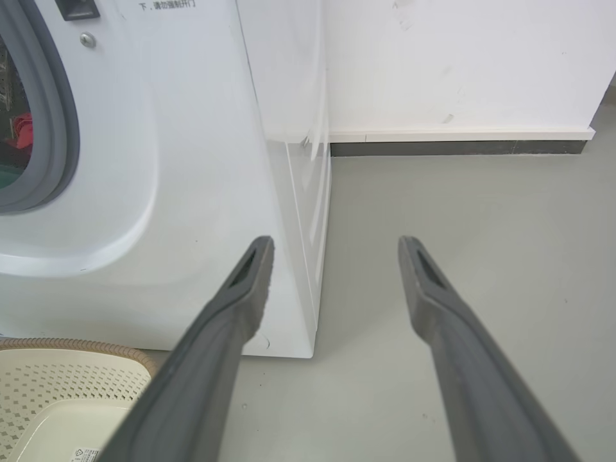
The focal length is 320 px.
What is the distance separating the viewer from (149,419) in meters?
0.058

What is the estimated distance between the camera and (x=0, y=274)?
384 millimetres

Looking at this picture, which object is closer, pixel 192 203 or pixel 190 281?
pixel 192 203

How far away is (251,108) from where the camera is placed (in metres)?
0.198

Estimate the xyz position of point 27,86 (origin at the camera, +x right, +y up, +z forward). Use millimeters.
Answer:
(-196, 100, 223)

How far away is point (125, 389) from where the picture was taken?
453 mm

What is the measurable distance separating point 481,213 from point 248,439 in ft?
2.050

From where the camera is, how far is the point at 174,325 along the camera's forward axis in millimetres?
434

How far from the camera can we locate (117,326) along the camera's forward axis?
0.454m

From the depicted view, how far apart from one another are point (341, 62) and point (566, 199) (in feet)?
2.015

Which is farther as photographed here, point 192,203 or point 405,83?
point 405,83

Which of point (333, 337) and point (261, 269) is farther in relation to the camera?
point (333, 337)

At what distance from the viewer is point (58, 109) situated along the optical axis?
0.233 metres

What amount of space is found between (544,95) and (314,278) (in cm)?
70.8

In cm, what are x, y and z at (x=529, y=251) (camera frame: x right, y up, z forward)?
(44.1, -4.0, 59.4)

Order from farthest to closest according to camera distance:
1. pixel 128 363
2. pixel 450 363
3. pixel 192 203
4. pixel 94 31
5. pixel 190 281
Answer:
1. pixel 128 363
2. pixel 190 281
3. pixel 192 203
4. pixel 94 31
5. pixel 450 363

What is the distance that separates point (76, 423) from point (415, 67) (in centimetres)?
91.4

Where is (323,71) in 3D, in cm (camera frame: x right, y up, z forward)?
(3.2, 32.6, 63.6)

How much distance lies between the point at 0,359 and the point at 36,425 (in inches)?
5.27

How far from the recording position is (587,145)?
80.3 centimetres

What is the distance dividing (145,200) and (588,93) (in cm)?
93.3

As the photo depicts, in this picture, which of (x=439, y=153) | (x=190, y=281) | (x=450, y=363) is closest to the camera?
(x=450, y=363)

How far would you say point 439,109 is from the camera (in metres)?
0.760
